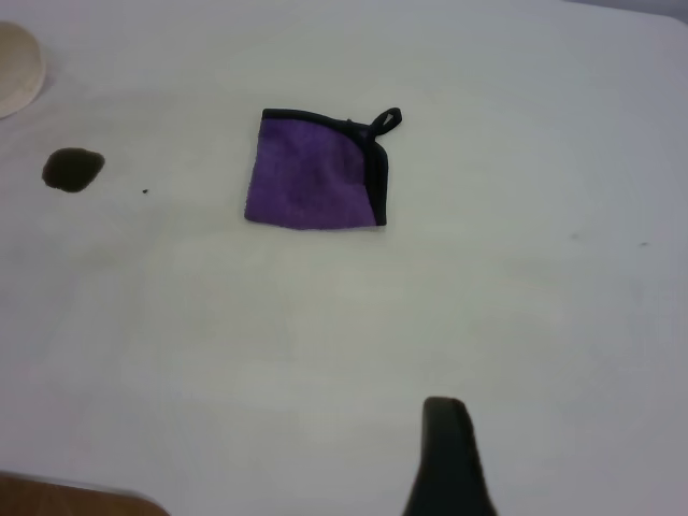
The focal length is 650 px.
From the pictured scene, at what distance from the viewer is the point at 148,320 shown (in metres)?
0.508

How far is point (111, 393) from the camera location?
0.477 m

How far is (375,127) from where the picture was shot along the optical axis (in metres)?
0.619

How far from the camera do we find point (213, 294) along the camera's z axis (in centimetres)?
52.3

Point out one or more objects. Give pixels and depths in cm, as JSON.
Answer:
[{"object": "stain", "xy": [74, 168], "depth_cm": 58.1}]

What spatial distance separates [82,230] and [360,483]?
0.306 metres

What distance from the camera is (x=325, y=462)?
45.9cm

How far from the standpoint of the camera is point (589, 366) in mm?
505

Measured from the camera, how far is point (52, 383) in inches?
18.88

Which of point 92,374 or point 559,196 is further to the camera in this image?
point 559,196

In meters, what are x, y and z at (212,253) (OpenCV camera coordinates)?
(-0.104, -0.009, 0.543)

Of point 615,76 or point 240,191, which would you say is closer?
point 240,191

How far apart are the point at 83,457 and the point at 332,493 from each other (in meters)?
0.173

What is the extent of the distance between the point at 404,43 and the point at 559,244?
0.273 m

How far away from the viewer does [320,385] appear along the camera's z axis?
488 mm

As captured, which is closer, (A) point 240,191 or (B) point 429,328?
(B) point 429,328

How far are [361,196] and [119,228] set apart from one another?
206 mm

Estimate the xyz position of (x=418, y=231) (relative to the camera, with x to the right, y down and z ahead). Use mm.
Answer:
(69, -28, 563)
